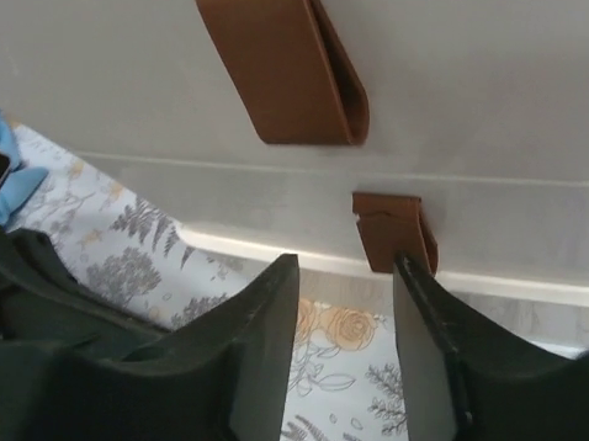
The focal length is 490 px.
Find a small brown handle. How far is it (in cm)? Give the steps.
Location: (392, 228)
Opposite edges: (359, 233), (431, 233)
Apparent size = 431 - 359 = 72 px
Physical size ≈ 2.2 cm
Depth = focal length × physical size / apparent size = 490 × 2.2 / 72 = 15.0 cm
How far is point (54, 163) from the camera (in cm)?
42.6
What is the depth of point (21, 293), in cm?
23.7
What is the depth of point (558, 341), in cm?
22.5
